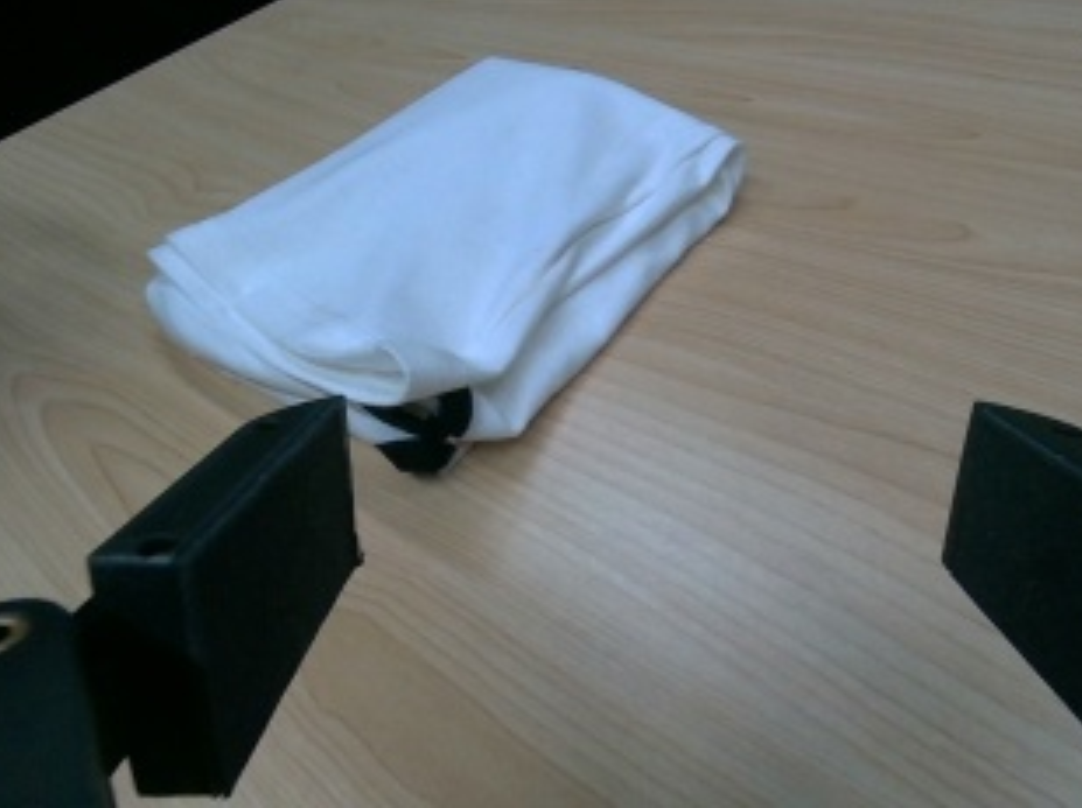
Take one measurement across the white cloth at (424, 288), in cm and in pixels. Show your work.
Actual span ≈ 18.4 cm
Edges: (254, 384), (712, 128)
Apparent span = √((712 - 254)² + (384 - 128)²) = 525 px
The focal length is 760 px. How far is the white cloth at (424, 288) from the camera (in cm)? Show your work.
Distance = focal length × actual span / apparent span = 760 × 18.4 / 525 = 26.6 cm
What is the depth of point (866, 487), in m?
0.194
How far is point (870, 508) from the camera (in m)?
0.190
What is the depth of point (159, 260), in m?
0.281
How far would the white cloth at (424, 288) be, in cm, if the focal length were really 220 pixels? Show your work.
Distance = focal length × actual span / apparent span = 220 × 18.4 / 525 = 7.7 cm
